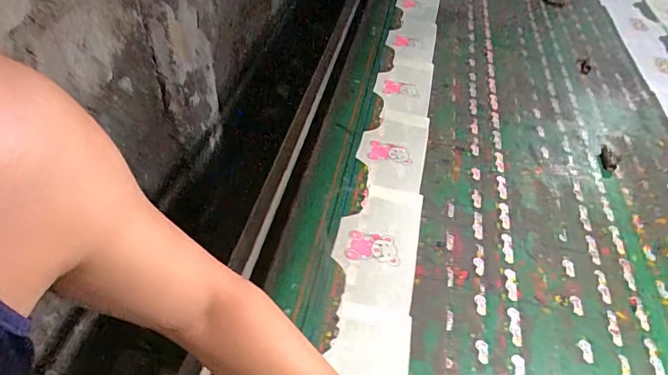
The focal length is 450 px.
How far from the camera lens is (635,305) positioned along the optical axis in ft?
2.324

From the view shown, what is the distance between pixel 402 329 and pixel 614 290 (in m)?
0.361

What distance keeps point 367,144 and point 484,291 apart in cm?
37.1

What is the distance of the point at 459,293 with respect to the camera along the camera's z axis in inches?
27.56

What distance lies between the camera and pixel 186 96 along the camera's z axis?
1296 mm

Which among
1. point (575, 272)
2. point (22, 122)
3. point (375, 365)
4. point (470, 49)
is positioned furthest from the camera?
point (470, 49)

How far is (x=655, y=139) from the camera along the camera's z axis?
101.9 cm

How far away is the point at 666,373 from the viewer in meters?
0.634

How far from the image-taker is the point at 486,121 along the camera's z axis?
100.3cm

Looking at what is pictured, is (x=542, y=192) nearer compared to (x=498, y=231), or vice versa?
(x=498, y=231)

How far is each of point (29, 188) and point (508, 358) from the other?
0.620 meters

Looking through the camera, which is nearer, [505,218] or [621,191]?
[505,218]

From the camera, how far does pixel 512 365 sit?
62.7 cm

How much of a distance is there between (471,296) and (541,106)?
0.606m

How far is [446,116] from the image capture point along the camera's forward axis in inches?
40.19

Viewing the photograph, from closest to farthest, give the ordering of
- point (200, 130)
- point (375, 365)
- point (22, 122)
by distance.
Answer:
point (22, 122), point (375, 365), point (200, 130)

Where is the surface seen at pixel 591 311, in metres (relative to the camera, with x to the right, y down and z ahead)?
(0.396, 0.191, 0.693)

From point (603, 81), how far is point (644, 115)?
0.573 ft

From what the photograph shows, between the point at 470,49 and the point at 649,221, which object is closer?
the point at 649,221

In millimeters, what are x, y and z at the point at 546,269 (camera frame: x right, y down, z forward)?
(350, 135, 741)

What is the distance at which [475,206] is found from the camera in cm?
83.4

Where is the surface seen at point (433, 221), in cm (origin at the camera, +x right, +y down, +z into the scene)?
(17.6, 5.9, 79.7)

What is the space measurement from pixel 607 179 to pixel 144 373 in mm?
896
